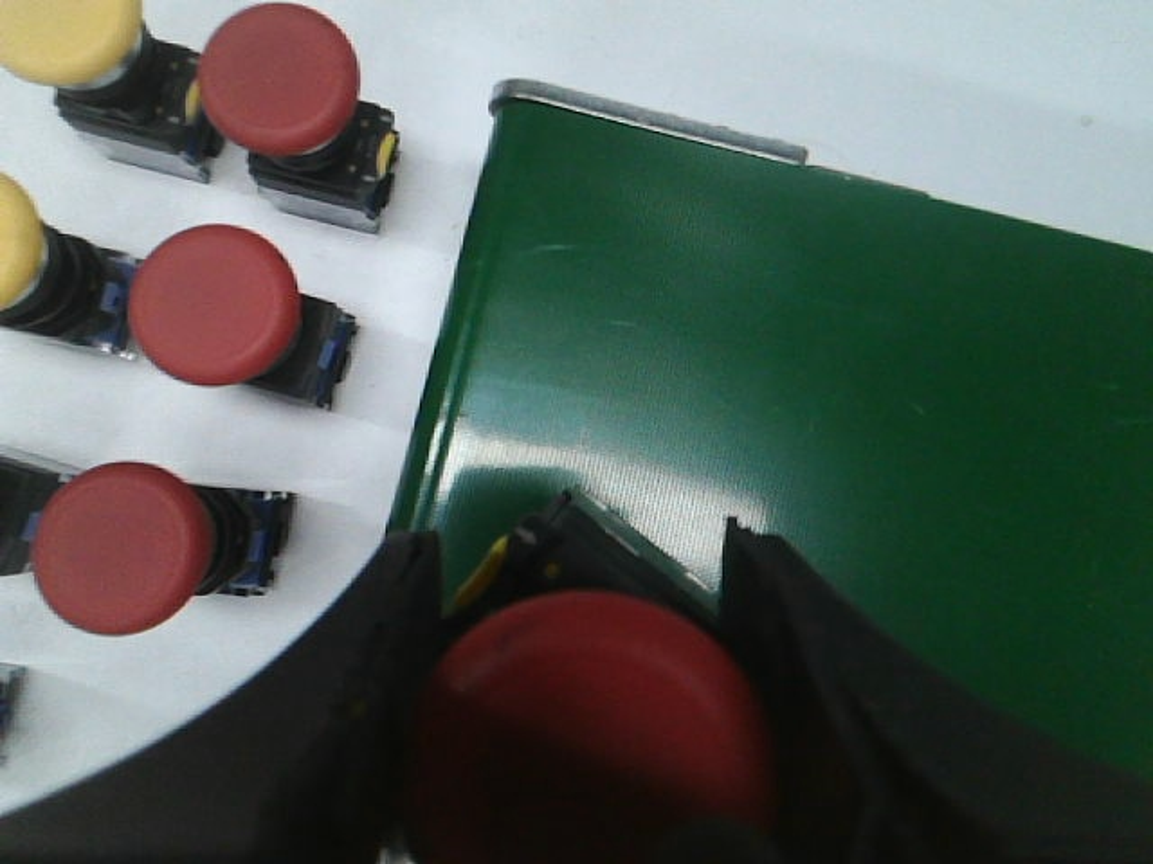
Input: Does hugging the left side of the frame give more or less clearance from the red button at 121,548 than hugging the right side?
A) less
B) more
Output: A
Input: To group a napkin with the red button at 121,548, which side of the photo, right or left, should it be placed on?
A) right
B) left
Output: B
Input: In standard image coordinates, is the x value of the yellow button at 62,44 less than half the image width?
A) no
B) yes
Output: B
